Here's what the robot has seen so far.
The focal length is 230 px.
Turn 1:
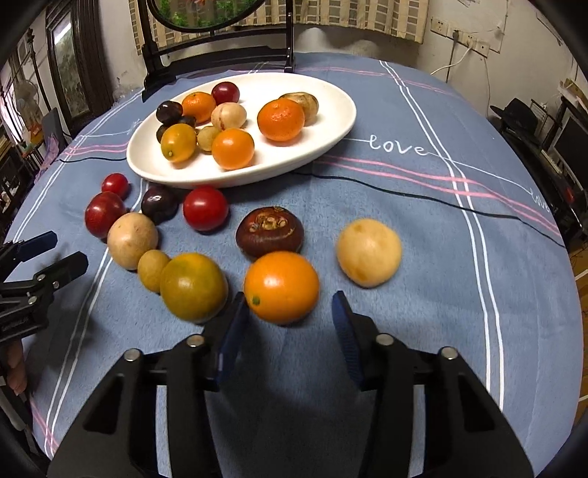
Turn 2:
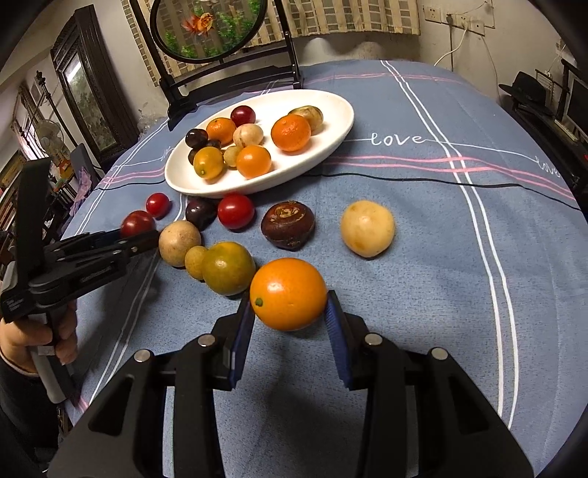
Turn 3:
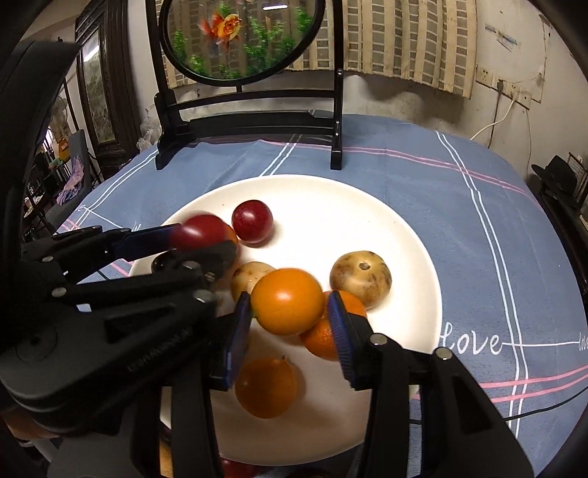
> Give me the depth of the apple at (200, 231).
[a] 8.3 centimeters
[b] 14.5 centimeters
[b] 14.5 centimeters
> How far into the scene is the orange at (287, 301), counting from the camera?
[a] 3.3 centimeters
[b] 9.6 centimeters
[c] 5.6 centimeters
[b] 9.6 centimeters
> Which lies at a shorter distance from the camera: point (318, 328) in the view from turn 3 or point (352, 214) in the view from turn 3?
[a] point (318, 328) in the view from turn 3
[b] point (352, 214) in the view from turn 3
[a] point (318, 328) in the view from turn 3
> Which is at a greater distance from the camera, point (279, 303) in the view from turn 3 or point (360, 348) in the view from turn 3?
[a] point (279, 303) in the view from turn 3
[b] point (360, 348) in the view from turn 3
[a] point (279, 303) in the view from turn 3
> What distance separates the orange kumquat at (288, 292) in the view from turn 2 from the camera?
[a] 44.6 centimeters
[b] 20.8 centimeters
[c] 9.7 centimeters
[c] 9.7 centimeters
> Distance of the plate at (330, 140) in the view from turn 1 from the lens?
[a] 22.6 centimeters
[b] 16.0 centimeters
[b] 16.0 centimeters
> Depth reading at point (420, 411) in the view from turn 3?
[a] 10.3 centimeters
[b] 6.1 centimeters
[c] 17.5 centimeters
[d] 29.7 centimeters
[a] 10.3 centimeters
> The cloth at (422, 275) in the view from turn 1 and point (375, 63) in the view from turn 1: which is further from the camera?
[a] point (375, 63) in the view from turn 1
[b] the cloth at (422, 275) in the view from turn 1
[a] point (375, 63) in the view from turn 1
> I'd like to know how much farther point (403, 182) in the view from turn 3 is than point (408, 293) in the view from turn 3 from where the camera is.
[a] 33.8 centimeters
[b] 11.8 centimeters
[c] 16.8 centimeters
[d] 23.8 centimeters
[b] 11.8 centimeters
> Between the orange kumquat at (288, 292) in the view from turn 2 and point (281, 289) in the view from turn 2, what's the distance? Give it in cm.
0.3 centimeters
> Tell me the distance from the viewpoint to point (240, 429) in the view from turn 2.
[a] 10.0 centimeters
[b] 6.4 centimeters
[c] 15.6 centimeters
[a] 10.0 centimeters
